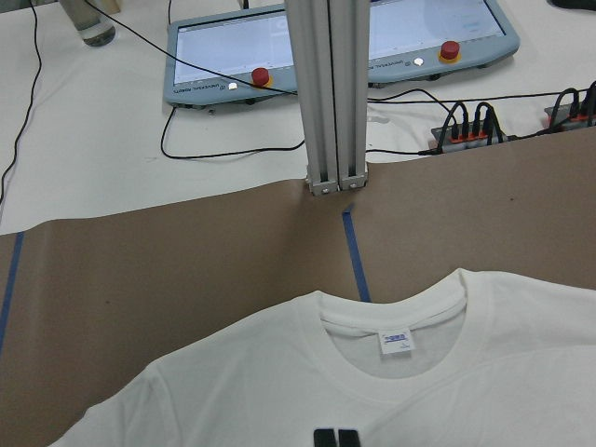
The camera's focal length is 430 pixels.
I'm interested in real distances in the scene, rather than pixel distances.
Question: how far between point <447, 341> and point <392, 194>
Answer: About 17.6 cm.

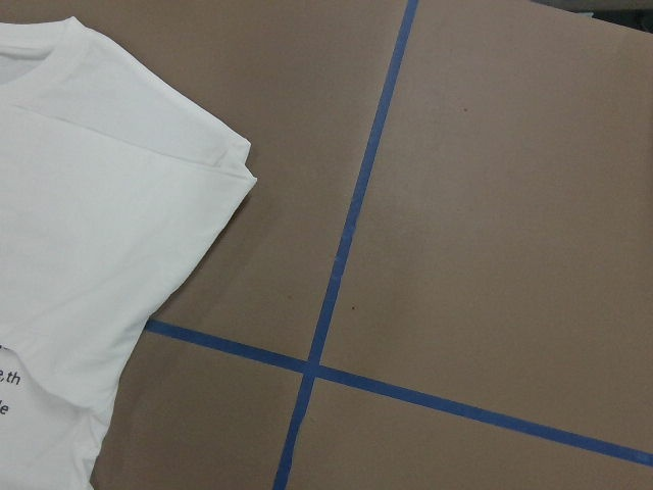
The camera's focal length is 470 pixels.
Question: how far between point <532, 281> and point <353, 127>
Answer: About 20.9 cm.

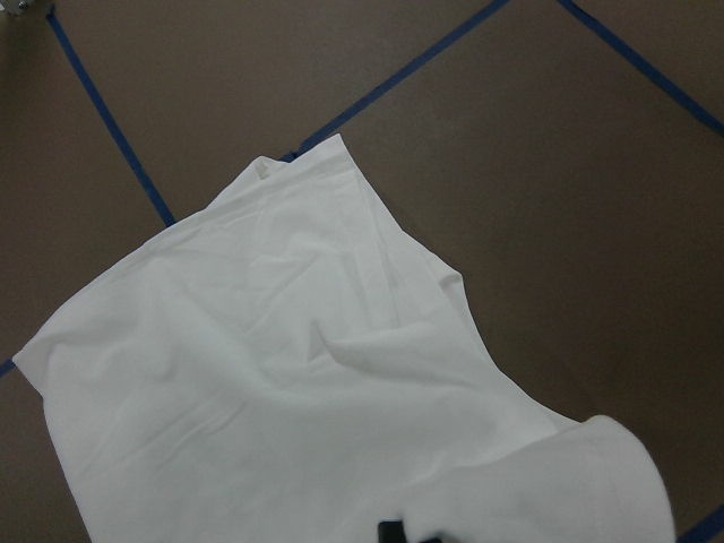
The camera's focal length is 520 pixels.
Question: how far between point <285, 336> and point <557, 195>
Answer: About 23.5 cm.

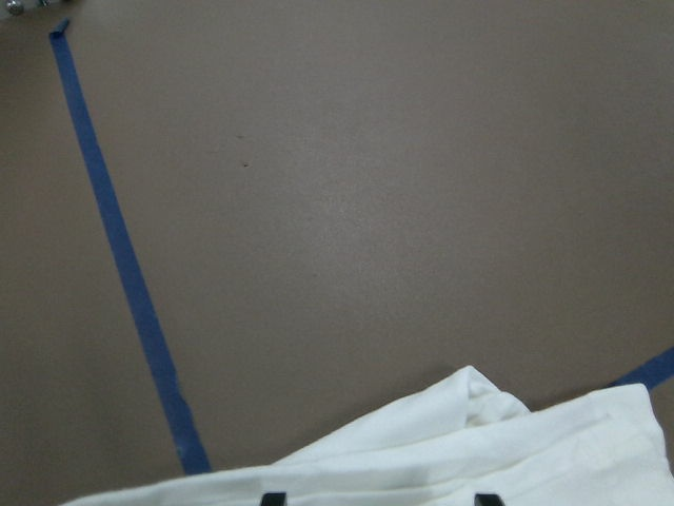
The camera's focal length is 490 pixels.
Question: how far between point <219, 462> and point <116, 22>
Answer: About 29.5 cm.

